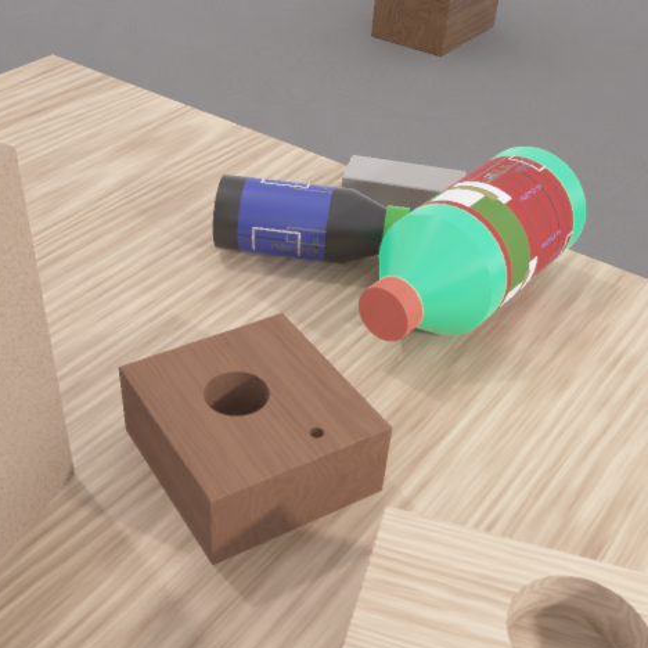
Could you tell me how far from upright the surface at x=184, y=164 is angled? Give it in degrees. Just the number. 90
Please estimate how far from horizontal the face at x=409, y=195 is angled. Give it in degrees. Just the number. 90
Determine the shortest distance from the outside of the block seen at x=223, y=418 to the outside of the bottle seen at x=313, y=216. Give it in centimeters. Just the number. 9
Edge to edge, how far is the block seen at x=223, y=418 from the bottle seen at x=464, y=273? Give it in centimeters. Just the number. 4
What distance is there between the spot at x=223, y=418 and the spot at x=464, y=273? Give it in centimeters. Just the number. 15
